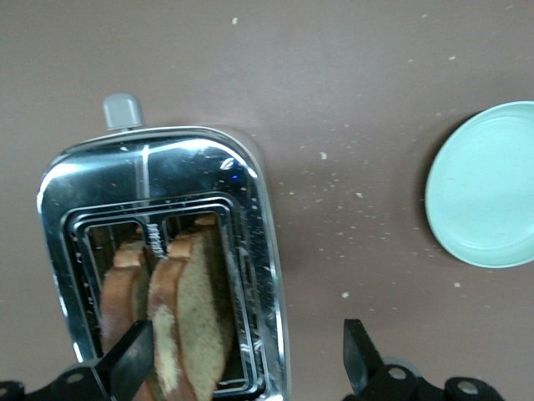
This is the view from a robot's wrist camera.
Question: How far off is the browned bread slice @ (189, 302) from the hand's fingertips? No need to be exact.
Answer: About 6 centimetres

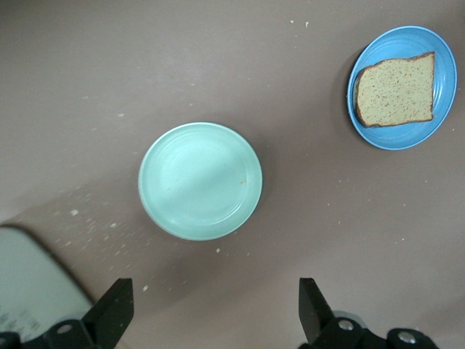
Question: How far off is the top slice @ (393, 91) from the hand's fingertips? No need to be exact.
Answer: About 45 centimetres

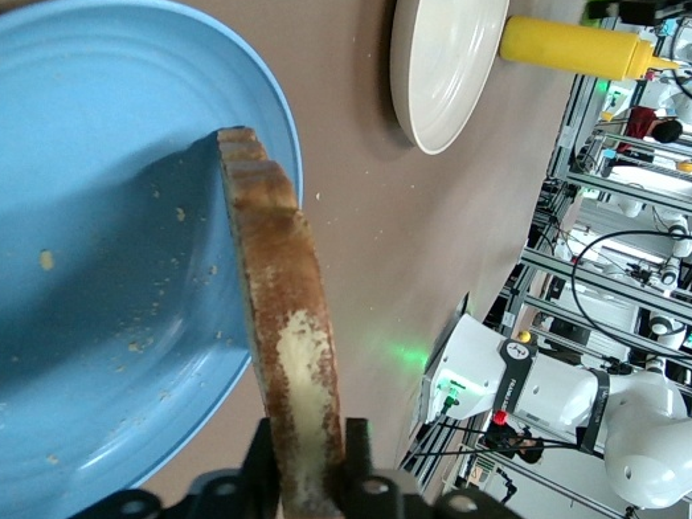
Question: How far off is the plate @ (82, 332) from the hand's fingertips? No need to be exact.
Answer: About 10 centimetres

